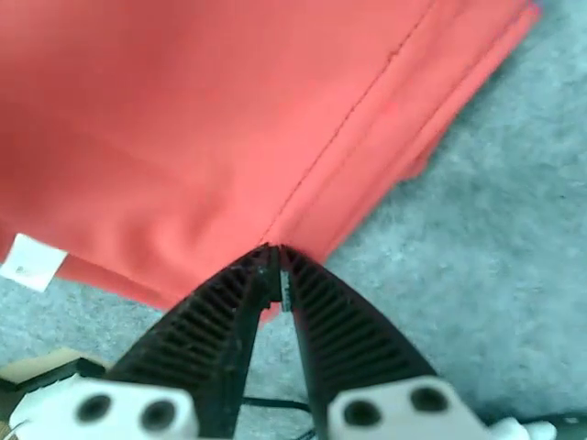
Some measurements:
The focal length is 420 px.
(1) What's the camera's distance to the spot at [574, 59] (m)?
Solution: Approximately 0.117 m
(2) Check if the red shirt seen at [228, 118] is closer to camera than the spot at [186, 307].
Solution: No
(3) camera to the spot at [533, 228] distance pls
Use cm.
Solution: Approximately 14.6 cm
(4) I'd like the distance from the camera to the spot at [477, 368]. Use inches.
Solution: Approximately 7.4 in
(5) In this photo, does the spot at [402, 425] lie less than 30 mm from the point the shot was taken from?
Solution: No
